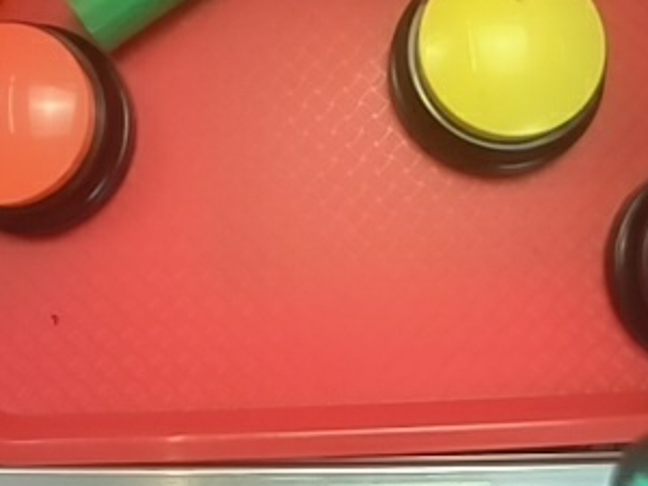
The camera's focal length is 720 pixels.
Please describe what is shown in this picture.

The picture shows a red textured tray holding a yellow button and an orange button with black bases, along with part of another black-based object and part of a green object at the edges.

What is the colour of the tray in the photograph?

The tray is red.

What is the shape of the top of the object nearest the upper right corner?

Round and domed

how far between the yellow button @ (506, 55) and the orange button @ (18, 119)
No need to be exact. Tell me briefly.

The yellow button @ (506, 55) and the orange button @ (18, 119) sit about 0.21 meters from each other.

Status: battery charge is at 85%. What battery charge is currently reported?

85%

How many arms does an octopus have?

Eight arms

